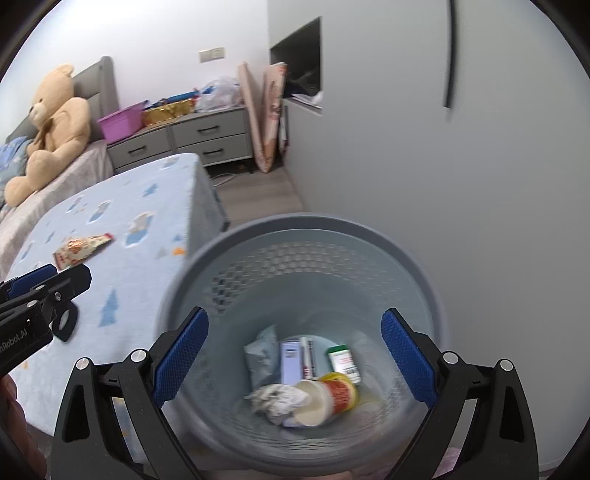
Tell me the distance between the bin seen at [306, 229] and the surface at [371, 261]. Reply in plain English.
distance from the bin seen at [306, 229] to the surface at [371, 261] is roughly 8.8 cm

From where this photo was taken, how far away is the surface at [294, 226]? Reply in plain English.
The surface at [294, 226] appears at a camera distance of 27.3 cm.

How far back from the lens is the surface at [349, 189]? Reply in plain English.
The surface at [349, 189] is at a depth of 59.7 cm.

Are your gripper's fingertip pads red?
No, the pads are blue.

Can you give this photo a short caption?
A robot gripper reaches over a grey mesh-patterned bin holding some rubbish in a bedroom.

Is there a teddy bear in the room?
Yes, a big tan one.

